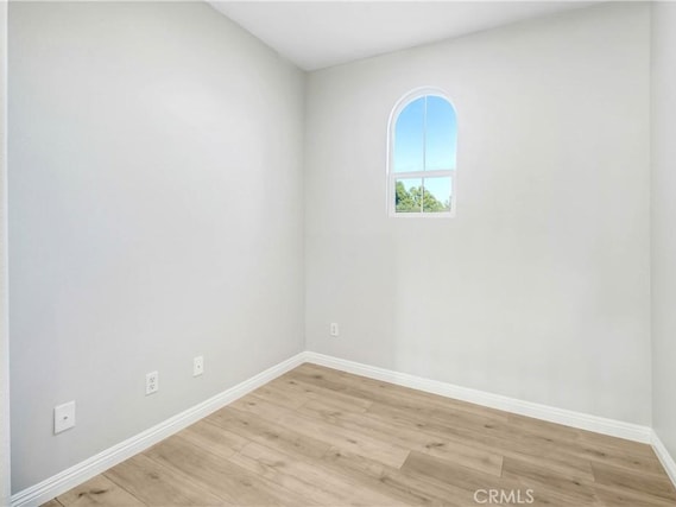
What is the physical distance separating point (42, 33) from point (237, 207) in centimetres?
130

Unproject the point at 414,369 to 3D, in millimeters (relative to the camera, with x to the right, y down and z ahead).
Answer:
(634, 962, 2727)

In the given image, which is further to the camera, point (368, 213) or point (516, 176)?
point (368, 213)

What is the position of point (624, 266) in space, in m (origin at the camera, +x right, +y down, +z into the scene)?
(1.78, 0.08, 1.98)

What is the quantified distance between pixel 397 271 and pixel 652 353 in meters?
1.70

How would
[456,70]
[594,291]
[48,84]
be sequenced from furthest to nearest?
[456,70], [594,291], [48,84]

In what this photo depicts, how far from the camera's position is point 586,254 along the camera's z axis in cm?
208

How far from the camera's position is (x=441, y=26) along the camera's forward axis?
236 centimetres

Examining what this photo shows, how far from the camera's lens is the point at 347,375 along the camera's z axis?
2.97 m

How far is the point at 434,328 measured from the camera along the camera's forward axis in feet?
8.64

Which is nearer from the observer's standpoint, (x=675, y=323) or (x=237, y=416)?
(x=675, y=323)

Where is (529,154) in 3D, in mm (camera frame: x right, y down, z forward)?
(1325, -680, 2241)

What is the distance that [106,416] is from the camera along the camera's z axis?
182cm

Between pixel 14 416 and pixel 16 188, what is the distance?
3.19 feet

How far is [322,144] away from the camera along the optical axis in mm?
3117

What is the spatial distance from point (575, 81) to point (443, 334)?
196cm

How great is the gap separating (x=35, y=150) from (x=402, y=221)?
2238 millimetres

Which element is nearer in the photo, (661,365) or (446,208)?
(661,365)

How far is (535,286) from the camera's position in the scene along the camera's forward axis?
7.36 feet

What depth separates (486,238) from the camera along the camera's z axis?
7.88 feet

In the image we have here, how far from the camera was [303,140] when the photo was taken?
320 centimetres

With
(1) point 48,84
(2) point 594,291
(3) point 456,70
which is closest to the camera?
(1) point 48,84

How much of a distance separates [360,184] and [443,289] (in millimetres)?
1143
